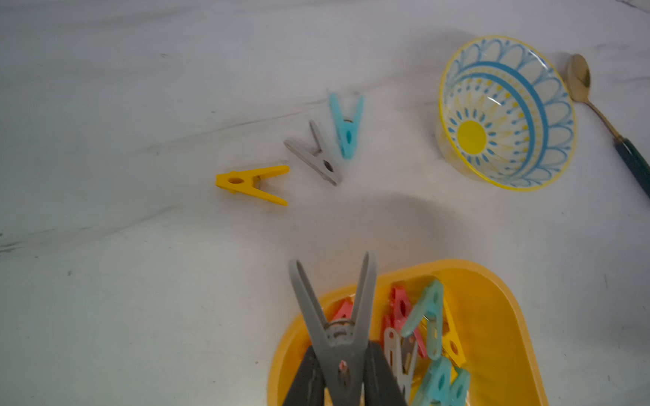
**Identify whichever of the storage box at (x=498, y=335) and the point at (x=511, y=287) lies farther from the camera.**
The point at (x=511, y=287) is deeper.

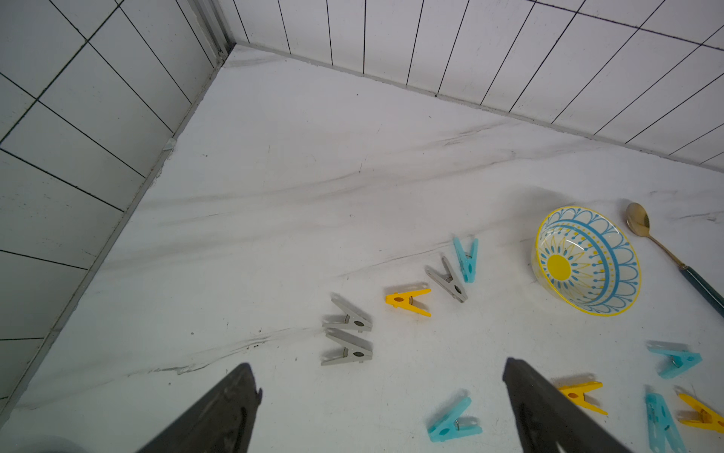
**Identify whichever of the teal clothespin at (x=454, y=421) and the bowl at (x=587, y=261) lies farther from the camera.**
The bowl is deeper.

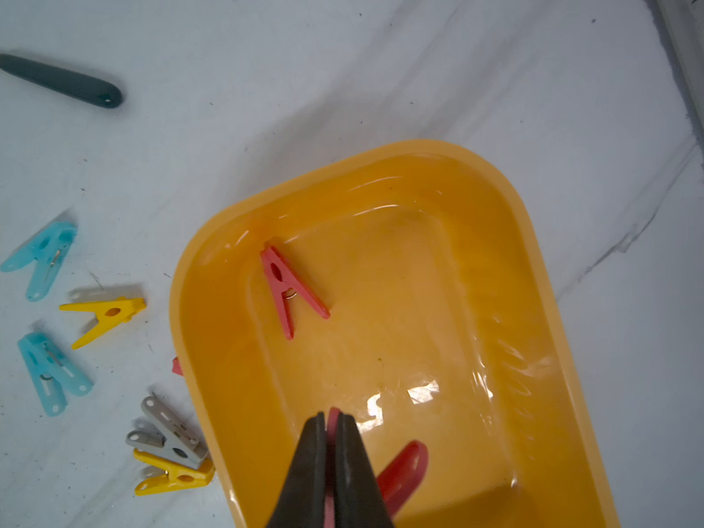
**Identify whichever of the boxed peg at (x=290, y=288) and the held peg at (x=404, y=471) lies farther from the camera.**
The boxed peg is deeper.

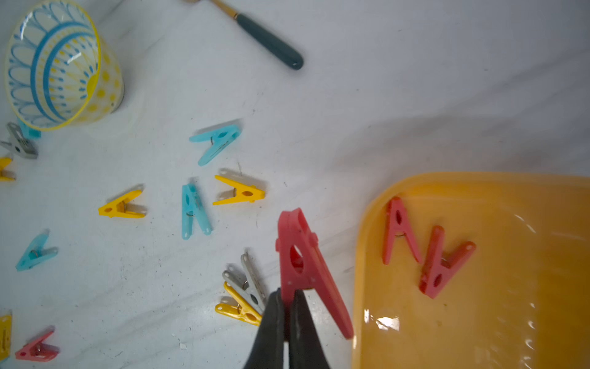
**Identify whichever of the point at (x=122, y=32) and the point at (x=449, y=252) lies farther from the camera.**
The point at (x=122, y=32) is deeper.

